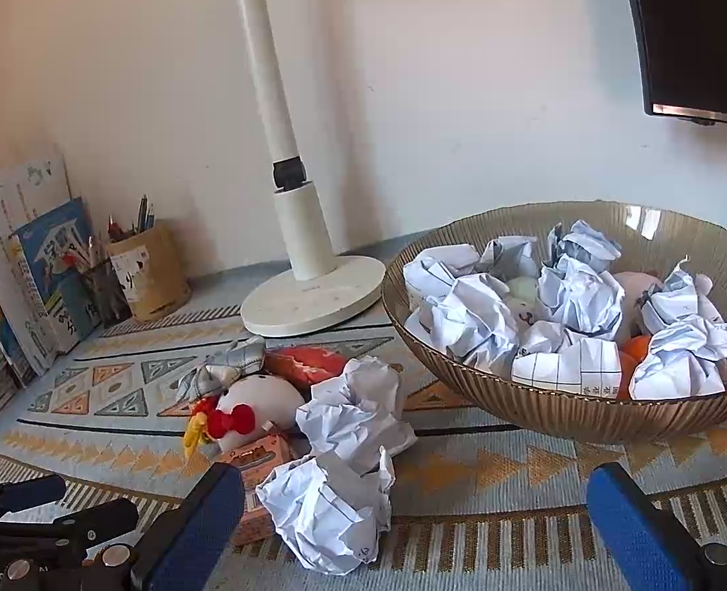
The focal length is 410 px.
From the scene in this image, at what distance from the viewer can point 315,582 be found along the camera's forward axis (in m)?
0.15

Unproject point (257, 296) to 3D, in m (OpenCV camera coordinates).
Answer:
(-0.117, 0.000, 0.441)

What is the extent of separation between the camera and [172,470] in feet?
0.79

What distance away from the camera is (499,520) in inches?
6.19

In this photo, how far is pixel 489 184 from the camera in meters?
0.44

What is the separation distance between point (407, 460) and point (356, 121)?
37.2 centimetres

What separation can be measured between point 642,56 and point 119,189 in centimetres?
68.2

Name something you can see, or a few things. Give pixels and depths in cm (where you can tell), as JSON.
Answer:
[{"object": "white desk lamp", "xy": [309, 290], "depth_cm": 41.9}, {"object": "ribbed gold bowl", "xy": [595, 416], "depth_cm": 12.1}, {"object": "red bow", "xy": [230, 419], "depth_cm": 21.9}, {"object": "small orange box", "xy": [252, 476]}]

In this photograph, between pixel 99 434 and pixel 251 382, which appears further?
pixel 99 434

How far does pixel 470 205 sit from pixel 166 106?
16.78 inches

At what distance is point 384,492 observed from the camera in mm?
155

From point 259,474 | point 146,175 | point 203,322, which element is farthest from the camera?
point 146,175

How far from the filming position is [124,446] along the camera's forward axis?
0.902ft

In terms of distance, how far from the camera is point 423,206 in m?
0.47

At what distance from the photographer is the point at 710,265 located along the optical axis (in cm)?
22.5

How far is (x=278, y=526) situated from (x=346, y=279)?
0.29 metres

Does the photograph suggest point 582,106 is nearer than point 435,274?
No

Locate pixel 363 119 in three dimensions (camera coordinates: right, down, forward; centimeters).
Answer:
(-0.5, -20.1, 43.7)
